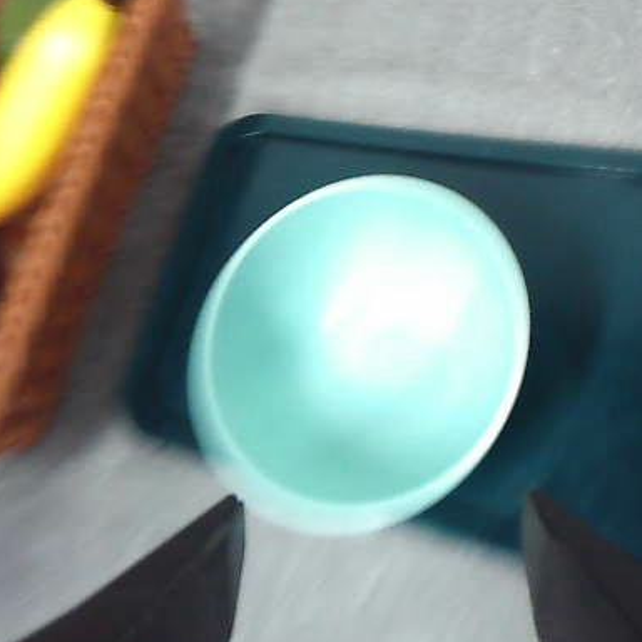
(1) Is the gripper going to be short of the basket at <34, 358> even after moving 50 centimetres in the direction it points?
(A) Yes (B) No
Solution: B
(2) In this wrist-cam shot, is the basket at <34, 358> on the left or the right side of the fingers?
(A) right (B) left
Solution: B
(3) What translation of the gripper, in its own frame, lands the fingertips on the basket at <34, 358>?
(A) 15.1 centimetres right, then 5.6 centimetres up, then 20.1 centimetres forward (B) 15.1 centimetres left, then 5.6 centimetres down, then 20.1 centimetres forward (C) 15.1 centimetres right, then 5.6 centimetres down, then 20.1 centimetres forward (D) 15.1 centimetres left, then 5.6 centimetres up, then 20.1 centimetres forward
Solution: B
